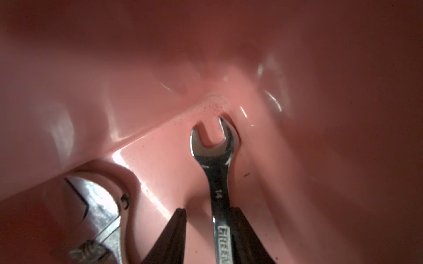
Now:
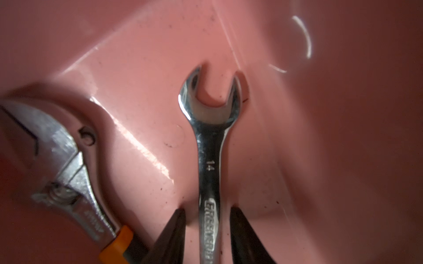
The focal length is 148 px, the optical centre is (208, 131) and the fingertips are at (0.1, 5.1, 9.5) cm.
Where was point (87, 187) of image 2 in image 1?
[117, 245]
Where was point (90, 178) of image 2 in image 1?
[121, 237]
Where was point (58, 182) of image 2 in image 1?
[95, 240]
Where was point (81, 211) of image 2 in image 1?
out of view
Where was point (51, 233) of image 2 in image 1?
out of view
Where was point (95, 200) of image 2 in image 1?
[120, 256]
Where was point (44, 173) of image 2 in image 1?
[86, 233]
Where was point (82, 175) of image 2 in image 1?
[116, 234]
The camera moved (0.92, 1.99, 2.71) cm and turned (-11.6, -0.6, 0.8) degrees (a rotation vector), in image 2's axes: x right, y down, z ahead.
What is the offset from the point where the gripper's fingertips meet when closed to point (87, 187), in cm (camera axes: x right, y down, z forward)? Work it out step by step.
Match in image 1: (117, 245)
Lens distortion: small
Corrected for the turn = (117, 245) rotated by (11.6, 0.6, -0.8) degrees = (131, 204)
Shift in x = 131 - 87 = 44 px
Pixels from centre = 131 - 208 = -77 px
Depth = (focal length * move right - pixels from centre * move ahead) / shift = (148 * 0.92 - (-77) * 2.71) / 44 = (136.16 - (-208.67)) / 44 = 344.83 / 44 = 7.8 cm
Right of the camera ≈ -6.4 cm
Down from the camera ≈ 2.8 cm
From the fingertips = (right, down, depth) - fingertips = (-6.4, 2.8, 7.8) - (0.1, 5.1, 9.5) = (-6.5, -2.3, -1.7) cm
If I closed now, would that point be between the fingertips? no
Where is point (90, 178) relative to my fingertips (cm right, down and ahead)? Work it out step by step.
Match in image 1: (121, 237)
Lens distortion: small
Corrected for the turn = (121, 237) rotated by (11.6, 0.6, -0.8) degrees = (134, 197)
Shift in x = 134 - 90 = 44 px
Pixels from centre = 134 - 208 = -74 px
Depth = (focal length * move right - pixels from centre * move ahead) / shift = (148 * 0.92 - (-74) * 2.71) / 44 = (136.16 - (-200.54)) / 44 = 336.7 / 44 = 7.7 cm
Right of the camera = (x - centre x) * depth / focal length = (90 - 208) * 7.7 / 148 = -6.1 cm
Down from the camera = (y - centre y) * depth / focal length = (178 - 131) * 7.7 / 148 = 2.4 cm
From the fingertips = (right, down, depth) - fingertips = (-6.1, 2.4, 7.7) - (0.1, 5.1, 9.5) = (-6.2, -2.7, -1.8) cm
If I closed now, would that point be between the fingertips? no
